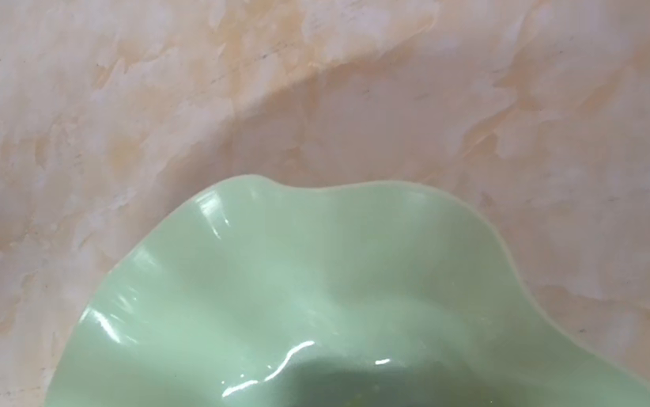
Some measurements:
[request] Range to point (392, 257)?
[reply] 16.7 centimeters.
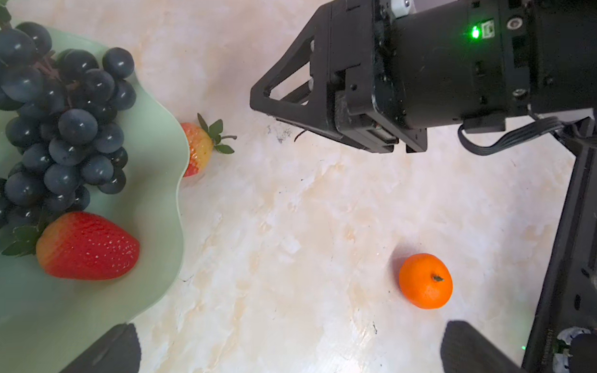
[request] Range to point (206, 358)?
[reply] 23.7 centimeters.
